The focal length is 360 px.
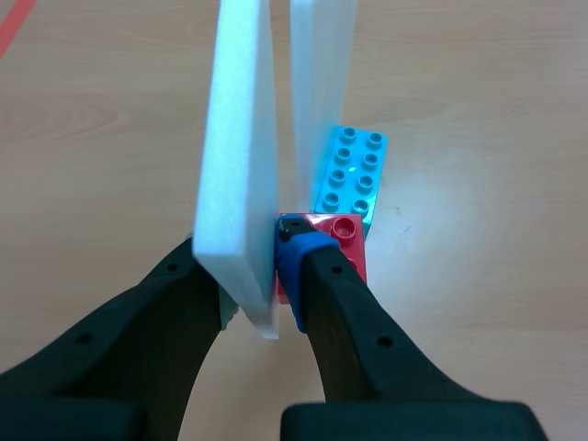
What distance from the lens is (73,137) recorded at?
0.265 m

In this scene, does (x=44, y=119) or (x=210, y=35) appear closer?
(x=44, y=119)

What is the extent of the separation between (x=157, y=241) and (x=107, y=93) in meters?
0.147

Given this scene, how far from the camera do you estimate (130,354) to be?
6.7cm

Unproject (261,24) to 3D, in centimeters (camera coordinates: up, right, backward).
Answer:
(3.9, -0.8, -7.2)

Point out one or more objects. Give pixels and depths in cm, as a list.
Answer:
- fern-leaf card (238,156): 6.3 cm

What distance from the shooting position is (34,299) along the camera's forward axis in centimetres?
20.7

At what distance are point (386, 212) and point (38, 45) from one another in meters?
0.336

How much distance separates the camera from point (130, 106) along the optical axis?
0.278m

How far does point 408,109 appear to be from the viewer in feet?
0.895

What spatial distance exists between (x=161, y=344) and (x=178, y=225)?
15.9cm

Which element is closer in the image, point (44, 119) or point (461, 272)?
point (461, 272)

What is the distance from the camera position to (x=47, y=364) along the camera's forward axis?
0.186 ft

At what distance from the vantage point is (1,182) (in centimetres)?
24.6

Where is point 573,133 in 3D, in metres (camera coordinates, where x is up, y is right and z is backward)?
(0.063, 0.202, -0.261)

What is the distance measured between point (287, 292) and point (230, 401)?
10.6 cm

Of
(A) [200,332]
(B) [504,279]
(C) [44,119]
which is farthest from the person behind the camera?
(C) [44,119]

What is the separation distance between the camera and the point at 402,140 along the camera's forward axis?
0.850ft
